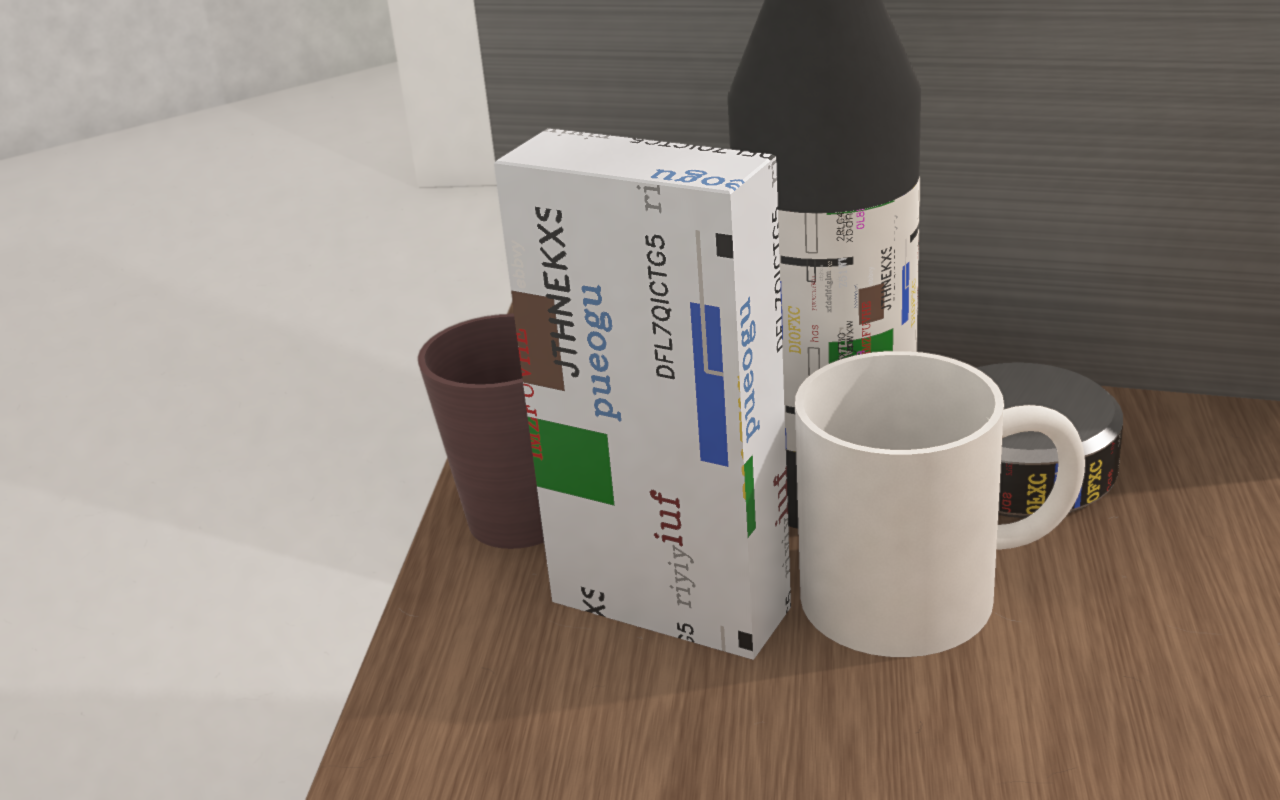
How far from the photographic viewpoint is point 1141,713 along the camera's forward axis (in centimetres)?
53.1

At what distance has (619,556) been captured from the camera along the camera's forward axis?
0.58 metres

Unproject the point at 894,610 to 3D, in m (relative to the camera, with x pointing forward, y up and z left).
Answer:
(0.557, -0.080, -0.096)

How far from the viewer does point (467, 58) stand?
293.8 cm

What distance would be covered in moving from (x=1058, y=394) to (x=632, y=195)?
261mm

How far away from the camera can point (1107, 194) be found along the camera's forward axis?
683 mm

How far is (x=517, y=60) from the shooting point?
0.74 m

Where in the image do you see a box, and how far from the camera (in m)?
(653, 379), 0.529 m

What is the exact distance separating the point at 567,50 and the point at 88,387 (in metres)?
1.91

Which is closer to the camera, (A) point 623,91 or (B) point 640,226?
(B) point 640,226

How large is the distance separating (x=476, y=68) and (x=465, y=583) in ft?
8.02

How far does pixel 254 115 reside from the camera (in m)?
3.61

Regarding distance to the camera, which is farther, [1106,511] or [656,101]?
[656,101]

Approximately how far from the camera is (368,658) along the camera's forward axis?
1.941 feet

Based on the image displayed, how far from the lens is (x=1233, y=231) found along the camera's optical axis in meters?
0.67

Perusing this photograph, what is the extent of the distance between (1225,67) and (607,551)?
0.34 m

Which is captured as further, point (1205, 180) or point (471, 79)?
point (471, 79)

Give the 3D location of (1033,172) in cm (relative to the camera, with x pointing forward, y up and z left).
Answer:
(68.9, 10.7, -18.4)
